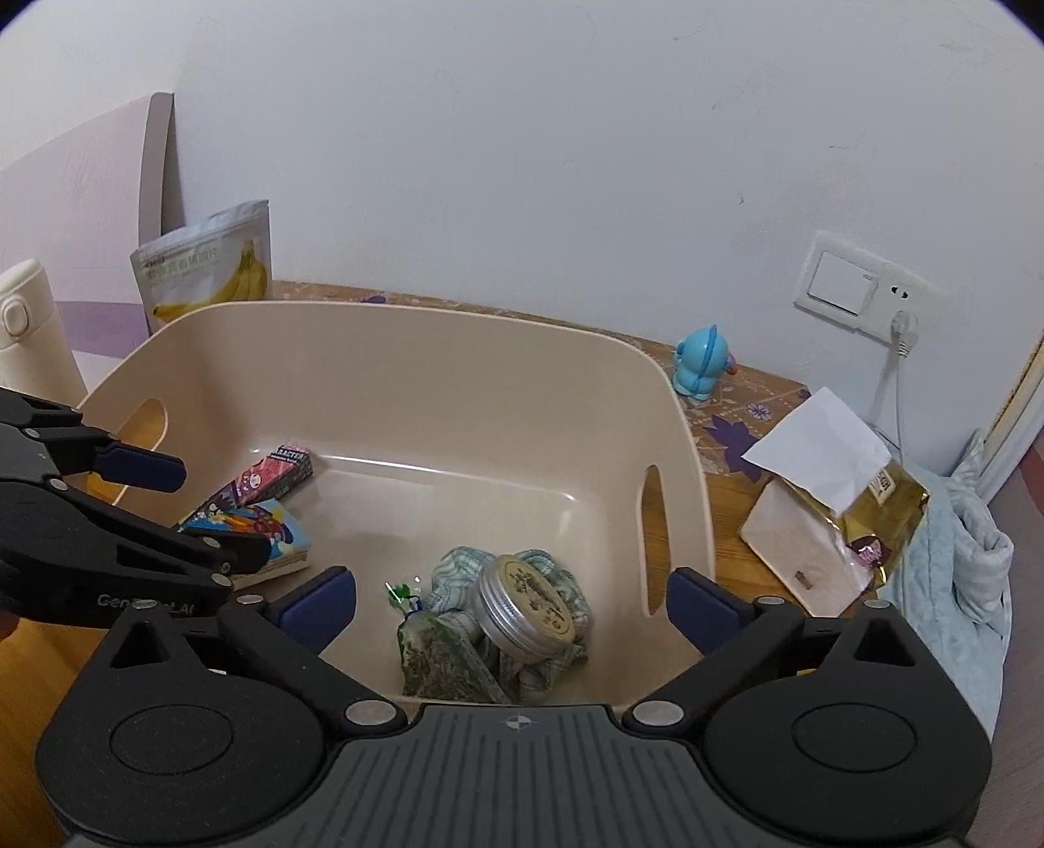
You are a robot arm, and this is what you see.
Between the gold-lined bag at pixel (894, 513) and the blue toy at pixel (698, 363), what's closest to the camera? It looks like the gold-lined bag is nearer.
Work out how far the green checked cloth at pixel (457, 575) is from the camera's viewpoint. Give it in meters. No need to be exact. It's about 0.25 m away.
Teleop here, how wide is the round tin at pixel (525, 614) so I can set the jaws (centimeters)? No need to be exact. Roughly 5 cm.
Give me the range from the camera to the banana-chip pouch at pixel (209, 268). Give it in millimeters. About 316 mm from the camera.
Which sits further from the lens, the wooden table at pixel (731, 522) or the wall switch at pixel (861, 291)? The wall switch is deeper.
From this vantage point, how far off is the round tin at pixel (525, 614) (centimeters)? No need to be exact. About 20 cm from the camera.
